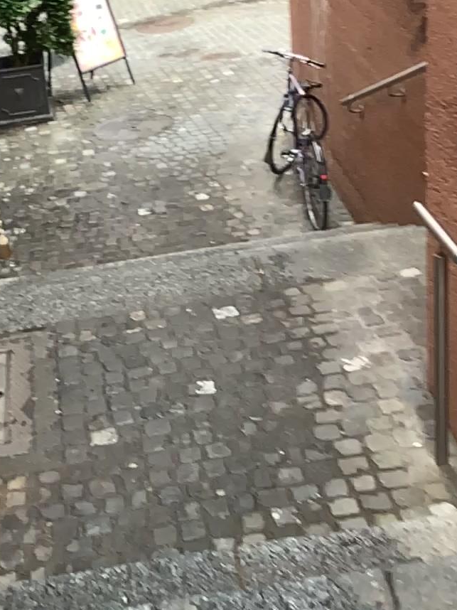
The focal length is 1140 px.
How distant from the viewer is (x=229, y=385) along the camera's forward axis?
449 centimetres

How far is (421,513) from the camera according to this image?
11.6 feet

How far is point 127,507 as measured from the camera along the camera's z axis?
3789 millimetres

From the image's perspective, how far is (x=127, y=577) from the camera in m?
3.31

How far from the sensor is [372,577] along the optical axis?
9.95 ft

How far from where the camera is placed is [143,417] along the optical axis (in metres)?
4.33

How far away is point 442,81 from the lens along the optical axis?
10.9 feet

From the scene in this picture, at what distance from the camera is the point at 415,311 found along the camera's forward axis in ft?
15.6

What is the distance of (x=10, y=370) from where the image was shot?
4768mm
